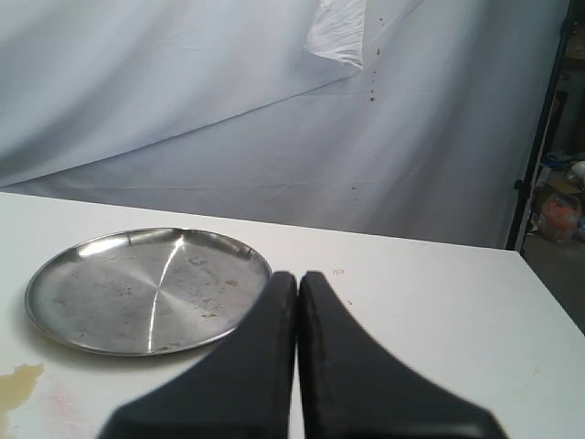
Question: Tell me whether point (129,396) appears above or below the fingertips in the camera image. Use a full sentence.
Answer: Point (129,396) appears below the fingertips in the camera image.

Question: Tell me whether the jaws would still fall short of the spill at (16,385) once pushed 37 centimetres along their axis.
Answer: no

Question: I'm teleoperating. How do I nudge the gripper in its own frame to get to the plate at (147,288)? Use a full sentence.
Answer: Move the gripper 16.4 centimetres left, 20.3 centimetres down and 35.7 centimetres forward.

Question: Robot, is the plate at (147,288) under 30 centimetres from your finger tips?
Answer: no

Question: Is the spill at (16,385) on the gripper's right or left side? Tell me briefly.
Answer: I'm going with left.

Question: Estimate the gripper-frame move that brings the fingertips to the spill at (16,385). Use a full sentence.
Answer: Move the gripper 22.8 centimetres left, 20.2 centimetres down and 20.3 centimetres forward.

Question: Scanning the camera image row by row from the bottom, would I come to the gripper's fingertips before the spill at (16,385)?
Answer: No.

